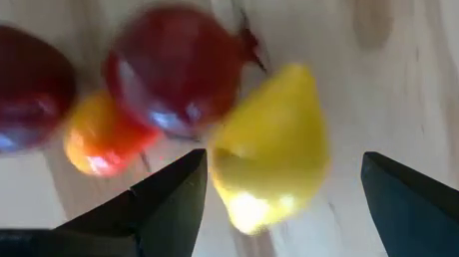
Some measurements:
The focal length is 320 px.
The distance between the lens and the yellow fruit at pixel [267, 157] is 4.2 in.
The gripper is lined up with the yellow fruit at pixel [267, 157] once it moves 0.3 in left and 0.2 in up.
